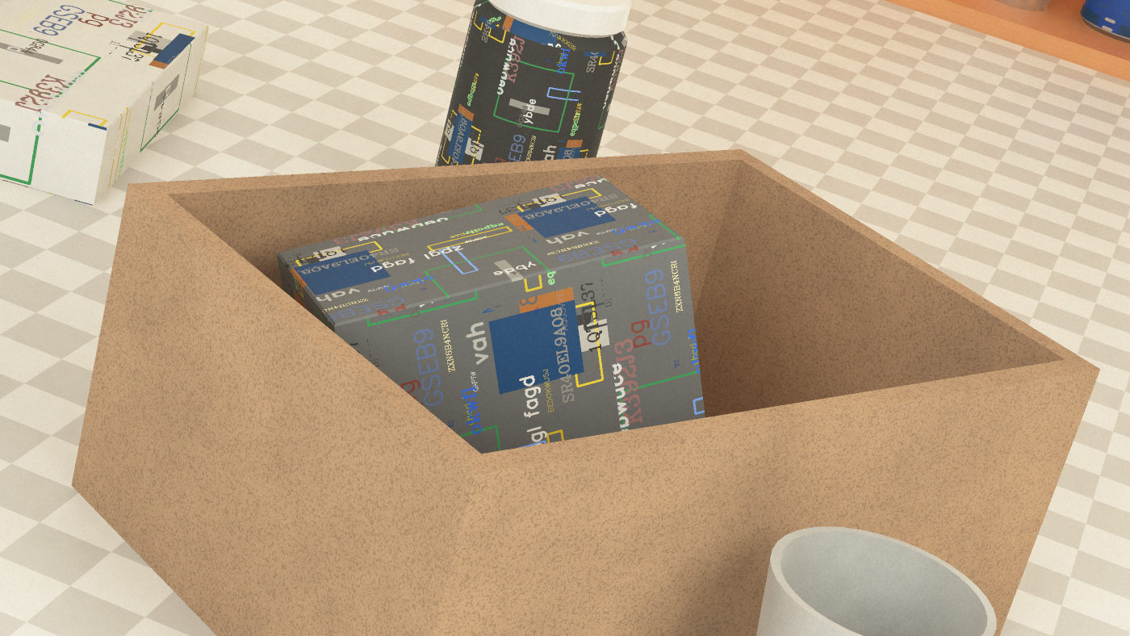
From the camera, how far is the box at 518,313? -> 77.8 cm
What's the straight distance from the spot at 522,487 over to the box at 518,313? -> 10.0 cm
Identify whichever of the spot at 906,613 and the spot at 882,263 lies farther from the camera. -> the spot at 882,263
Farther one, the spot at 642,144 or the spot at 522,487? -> the spot at 642,144
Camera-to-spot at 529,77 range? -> 105.2 cm
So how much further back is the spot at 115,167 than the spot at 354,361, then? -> 38.0 cm
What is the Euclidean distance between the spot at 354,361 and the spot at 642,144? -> 64.7 cm
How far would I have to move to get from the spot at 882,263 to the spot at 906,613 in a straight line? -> 20.3 cm
